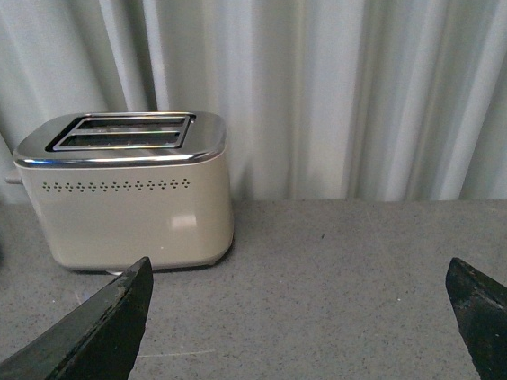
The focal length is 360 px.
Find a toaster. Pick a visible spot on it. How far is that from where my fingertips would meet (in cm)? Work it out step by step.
Where the fingertips would meet: pixel (291, 267), depth ~ 10.0 cm
Toaster: pixel (125, 187), depth ~ 41.1 cm
Forward = object depth - fingertip depth = 41.1 - 10.0 = 31.1 cm
Right of the fingertips ~ -16.6 cm
Down from the fingertips ~ -2.2 cm
Distance = sqrt(forward**2 + right**2 + down**2) = sqrt(31.1**2 + (-16.6)**2 + (-2.2)**2) = 35.3 cm
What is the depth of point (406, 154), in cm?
61.4
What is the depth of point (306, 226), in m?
0.581
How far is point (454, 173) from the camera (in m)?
0.625
